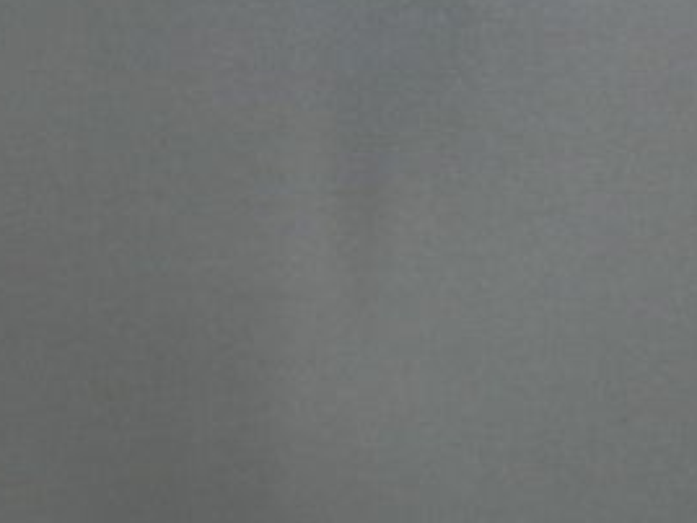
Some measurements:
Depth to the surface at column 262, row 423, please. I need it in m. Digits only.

0.285

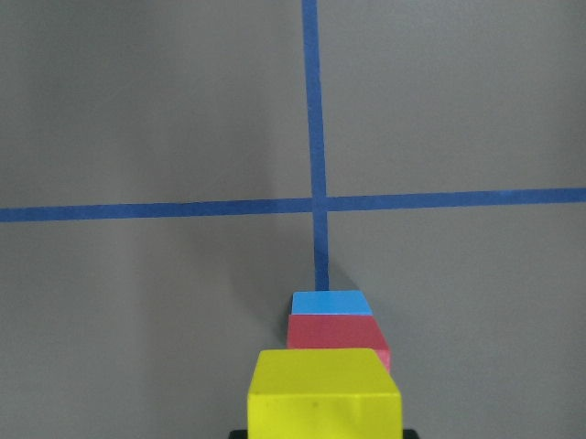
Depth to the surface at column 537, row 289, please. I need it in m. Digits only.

0.297

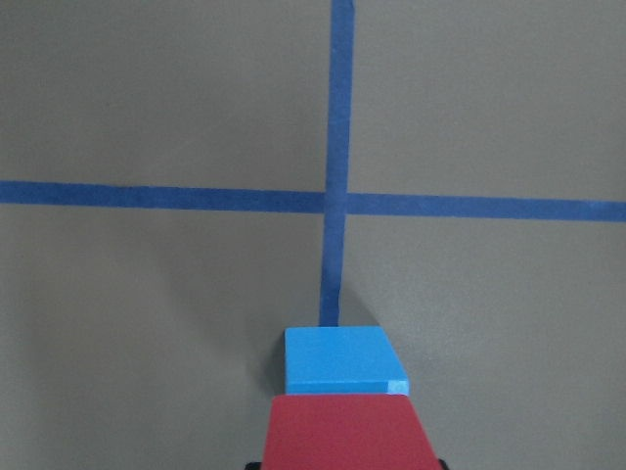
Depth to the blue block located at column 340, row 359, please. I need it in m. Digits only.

0.193

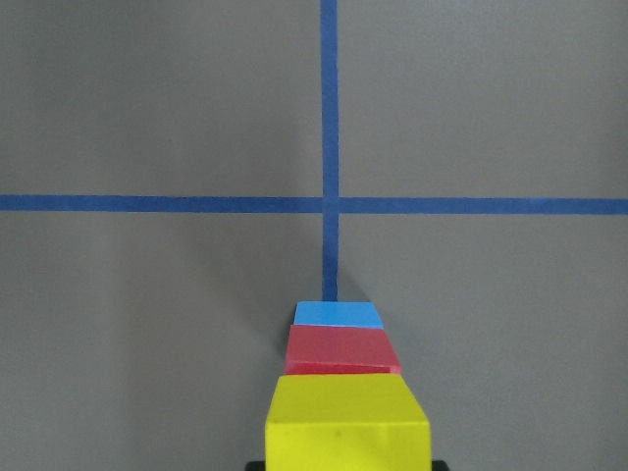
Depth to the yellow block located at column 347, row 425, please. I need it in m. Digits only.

0.134

